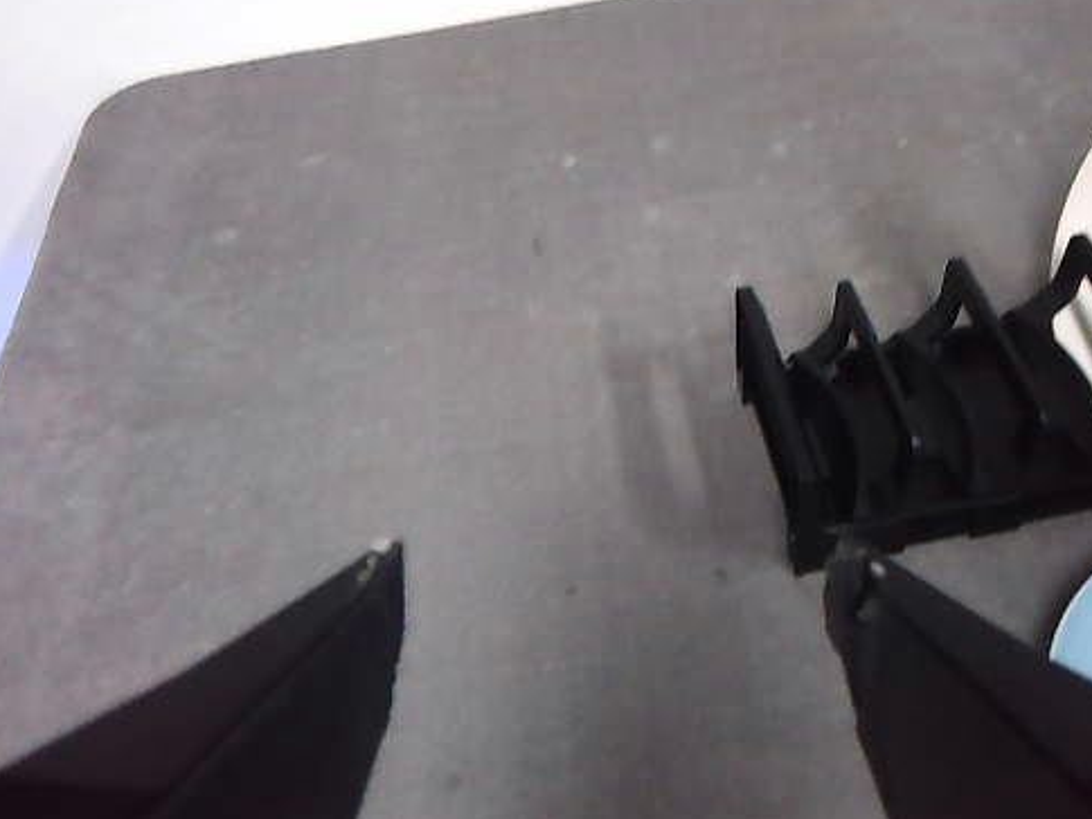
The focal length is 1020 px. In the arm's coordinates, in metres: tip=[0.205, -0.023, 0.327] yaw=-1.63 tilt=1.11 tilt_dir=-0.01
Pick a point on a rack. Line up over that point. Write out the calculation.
Rack: at (940, 410)
Where the gripper would land: below the image
Error right in the image ≈ 0.131 m
Error up in the image ≈ 0.263 m
Image right, in the arm's axes = (cos(yaw), sin(yaw)) = (cos(-1.63), sin(-1.63)) = (-0.059, -0.998)
Image up, in the arm's axes = (-sin(yaw), cos(yaw)) = (0.998, -0.059)
Move = error right × image right + error up × image up = 0.131 × (-0.059, -0.998) + 0.263 × (0.998, -0.059) = (0.255, -0.146) m
Target = tip + move = (0.205, -0.023) + (0.255, -0.146) = (0.460, -0.169) m
Distance to move = √(0.255² + (-0.146)²) = 0.294 m
Lined up before the move (within 0.02 m)? 0.294 ≥ 0.02, so no
